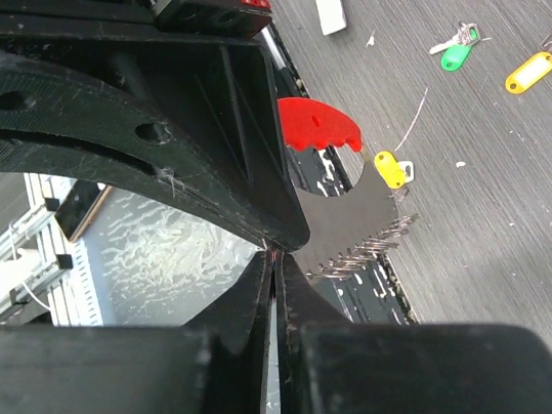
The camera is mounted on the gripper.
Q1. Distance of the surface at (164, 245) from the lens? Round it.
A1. about 62 centimeters

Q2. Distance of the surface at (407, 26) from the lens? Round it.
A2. about 47 centimeters

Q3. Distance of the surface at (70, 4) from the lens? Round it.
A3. about 9 centimeters

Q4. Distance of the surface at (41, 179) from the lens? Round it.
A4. about 79 centimeters

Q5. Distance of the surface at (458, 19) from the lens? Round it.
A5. about 45 centimeters

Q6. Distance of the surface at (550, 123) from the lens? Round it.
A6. about 39 centimeters

